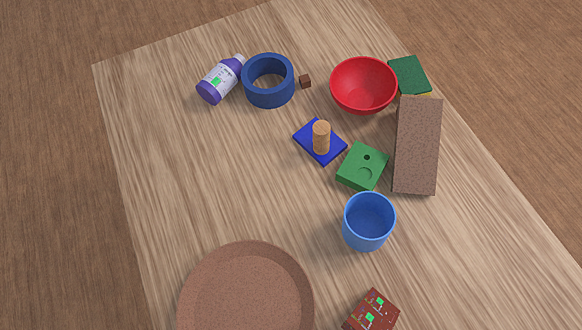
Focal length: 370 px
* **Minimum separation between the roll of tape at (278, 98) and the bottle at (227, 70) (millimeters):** 6
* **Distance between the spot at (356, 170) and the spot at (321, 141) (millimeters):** 77
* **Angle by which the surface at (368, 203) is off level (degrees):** 89
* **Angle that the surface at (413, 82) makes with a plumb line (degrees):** 90
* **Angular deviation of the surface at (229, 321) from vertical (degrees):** 90
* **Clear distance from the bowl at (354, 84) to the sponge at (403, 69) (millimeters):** 10
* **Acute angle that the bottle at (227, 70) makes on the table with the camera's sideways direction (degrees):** 54
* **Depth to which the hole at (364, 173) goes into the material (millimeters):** 3
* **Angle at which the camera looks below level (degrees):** 63
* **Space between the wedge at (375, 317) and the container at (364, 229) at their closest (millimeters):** 52
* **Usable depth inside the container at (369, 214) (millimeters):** 72
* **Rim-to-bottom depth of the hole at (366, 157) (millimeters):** 10
